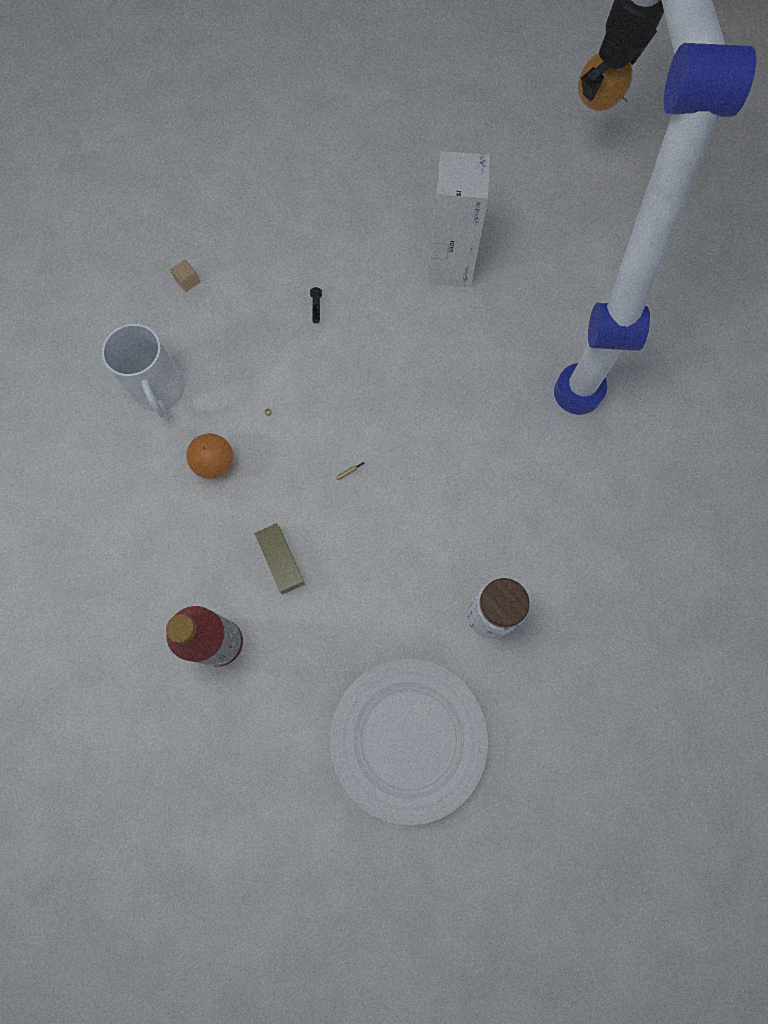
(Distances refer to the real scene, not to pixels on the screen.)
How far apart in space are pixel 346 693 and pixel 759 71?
4.162 ft

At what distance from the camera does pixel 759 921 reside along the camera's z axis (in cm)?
81.9

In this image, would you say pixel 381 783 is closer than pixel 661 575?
Yes

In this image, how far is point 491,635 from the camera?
34.34 inches

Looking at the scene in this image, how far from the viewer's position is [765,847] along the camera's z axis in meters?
0.841

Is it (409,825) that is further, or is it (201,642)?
(409,825)

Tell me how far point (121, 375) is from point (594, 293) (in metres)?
0.720

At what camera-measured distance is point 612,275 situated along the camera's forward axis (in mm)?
1068

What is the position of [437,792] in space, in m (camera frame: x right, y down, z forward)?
(0.068, 0.355, 0.852)

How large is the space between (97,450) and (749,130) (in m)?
1.194

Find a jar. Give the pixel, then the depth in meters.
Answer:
[498,608], 0.796 meters

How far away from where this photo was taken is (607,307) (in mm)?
810

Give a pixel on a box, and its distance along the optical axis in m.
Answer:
(458,217), 0.915 m

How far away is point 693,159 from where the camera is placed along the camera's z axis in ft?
2.126

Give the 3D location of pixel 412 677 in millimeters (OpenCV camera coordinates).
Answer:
(38, 219, 890)

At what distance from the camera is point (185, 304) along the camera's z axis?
3.476ft

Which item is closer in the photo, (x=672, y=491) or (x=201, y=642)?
(x=201, y=642)

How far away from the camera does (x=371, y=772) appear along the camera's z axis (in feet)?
2.831

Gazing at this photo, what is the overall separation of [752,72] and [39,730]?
1.067 m
